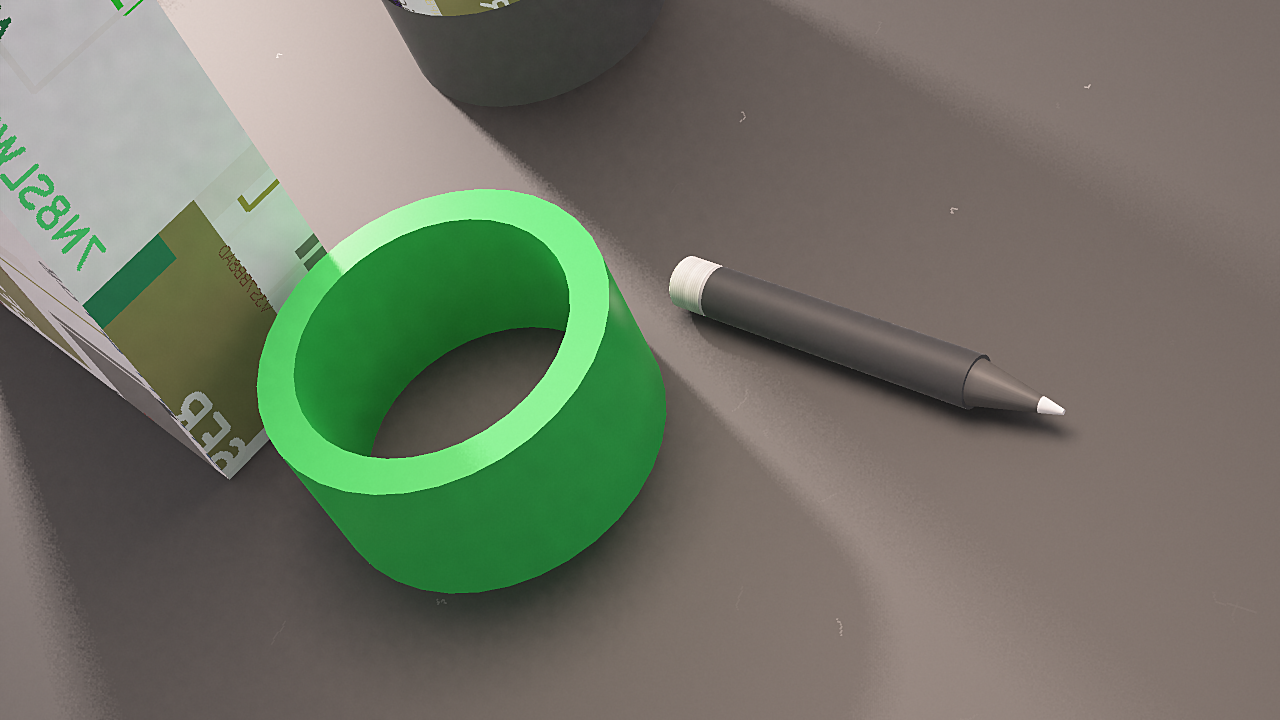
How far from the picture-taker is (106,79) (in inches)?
19.37

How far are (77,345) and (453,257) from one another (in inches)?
4.75

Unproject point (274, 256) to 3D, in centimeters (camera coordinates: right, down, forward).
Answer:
(-10.0, -2.8, 55.3)

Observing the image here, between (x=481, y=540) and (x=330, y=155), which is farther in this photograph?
(x=330, y=155)

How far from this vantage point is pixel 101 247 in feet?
1.678

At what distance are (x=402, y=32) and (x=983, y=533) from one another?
0.257 meters

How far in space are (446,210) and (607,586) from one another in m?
0.111

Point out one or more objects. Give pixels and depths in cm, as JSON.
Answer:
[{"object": "marker", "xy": [851, 338], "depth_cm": 52.0}]

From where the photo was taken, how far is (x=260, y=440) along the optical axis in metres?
0.578

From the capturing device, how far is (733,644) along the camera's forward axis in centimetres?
49.3

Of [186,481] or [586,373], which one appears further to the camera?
[186,481]

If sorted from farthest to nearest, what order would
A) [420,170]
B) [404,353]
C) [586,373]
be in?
[420,170]
[404,353]
[586,373]

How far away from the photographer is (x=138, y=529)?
57.7 cm

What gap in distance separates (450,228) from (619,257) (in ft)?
0.192

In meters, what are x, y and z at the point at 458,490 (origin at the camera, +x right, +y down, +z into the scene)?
(-0.044, 0.032, 0.491)

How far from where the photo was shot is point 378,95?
65.7 centimetres

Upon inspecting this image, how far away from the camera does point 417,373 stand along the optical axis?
22.76 inches

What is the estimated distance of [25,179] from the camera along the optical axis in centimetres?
48.7
